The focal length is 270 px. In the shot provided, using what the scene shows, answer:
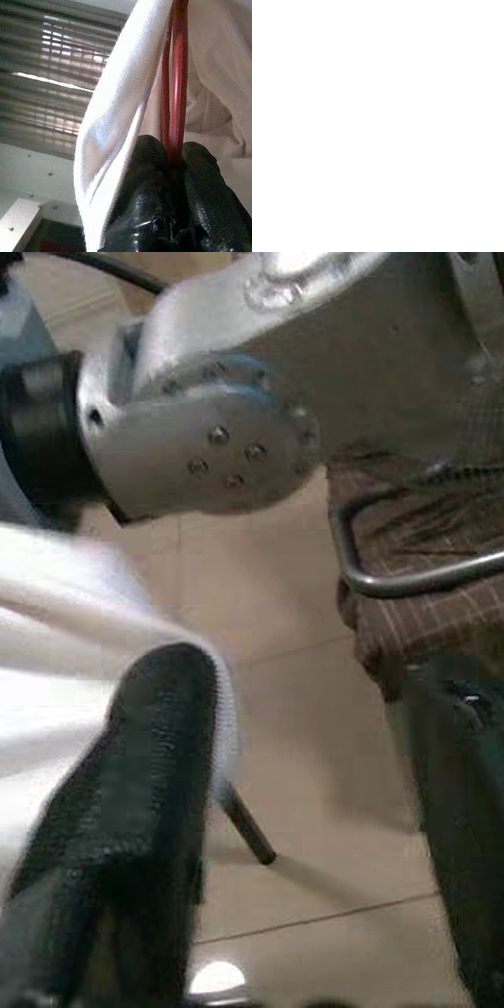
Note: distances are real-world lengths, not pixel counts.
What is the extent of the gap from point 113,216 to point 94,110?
31 millimetres

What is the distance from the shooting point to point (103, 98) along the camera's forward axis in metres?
0.078

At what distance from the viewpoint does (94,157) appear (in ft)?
0.252

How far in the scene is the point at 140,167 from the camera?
0.242ft

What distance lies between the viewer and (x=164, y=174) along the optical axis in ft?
0.239

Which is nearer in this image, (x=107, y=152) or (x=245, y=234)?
(x=245, y=234)

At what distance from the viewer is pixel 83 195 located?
0.077 m

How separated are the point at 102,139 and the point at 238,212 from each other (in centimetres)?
4.0

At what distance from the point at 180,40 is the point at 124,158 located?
0.042 metres

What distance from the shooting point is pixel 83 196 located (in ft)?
0.253

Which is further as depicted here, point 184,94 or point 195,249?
point 184,94

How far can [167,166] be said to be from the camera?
7.8 centimetres

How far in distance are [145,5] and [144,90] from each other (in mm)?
25

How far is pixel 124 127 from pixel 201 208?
0.031 metres

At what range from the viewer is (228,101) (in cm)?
14.2

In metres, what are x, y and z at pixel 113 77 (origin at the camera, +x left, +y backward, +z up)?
(0.003, -0.078, 0.014)

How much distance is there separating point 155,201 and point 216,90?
0.099 meters

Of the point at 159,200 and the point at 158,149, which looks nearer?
the point at 159,200

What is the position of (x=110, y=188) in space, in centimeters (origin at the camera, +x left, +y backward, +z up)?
(0.4, -7.0, -1.6)

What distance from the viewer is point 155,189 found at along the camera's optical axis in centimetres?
6.5

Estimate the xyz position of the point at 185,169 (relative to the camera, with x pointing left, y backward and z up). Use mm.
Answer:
(-17, -74, -12)
